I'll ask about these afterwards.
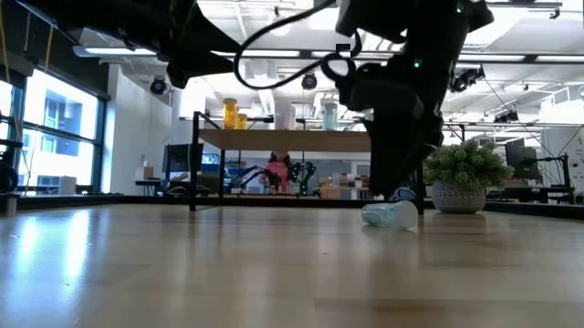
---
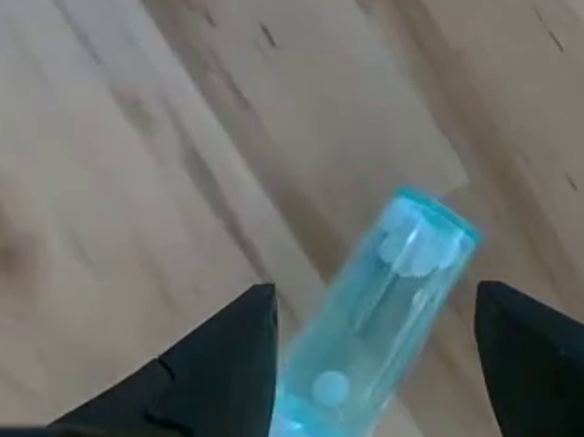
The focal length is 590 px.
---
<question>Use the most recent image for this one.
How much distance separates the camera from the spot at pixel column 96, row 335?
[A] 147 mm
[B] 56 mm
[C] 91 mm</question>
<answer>A</answer>
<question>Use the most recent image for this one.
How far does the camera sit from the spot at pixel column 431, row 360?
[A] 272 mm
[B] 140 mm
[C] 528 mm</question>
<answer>B</answer>
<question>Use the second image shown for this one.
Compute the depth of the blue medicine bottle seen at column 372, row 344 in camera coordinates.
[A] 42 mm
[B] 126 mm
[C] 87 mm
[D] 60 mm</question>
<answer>B</answer>
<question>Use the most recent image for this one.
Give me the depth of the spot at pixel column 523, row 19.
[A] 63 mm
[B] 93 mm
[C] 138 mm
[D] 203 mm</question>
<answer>C</answer>
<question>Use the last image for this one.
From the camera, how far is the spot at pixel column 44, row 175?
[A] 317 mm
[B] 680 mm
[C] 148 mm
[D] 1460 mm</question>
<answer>C</answer>
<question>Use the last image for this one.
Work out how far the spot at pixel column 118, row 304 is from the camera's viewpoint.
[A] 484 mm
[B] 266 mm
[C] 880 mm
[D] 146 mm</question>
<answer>D</answer>
